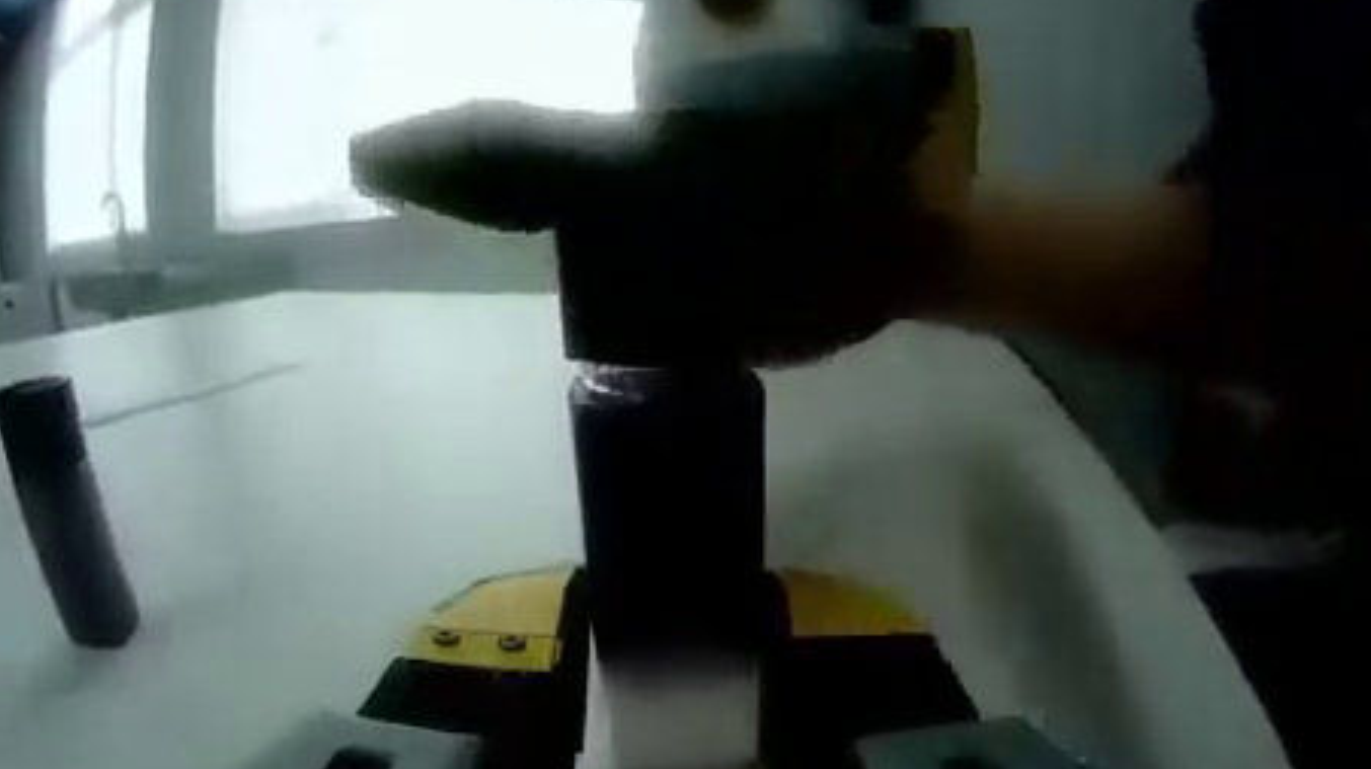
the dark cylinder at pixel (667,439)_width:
1.2 in
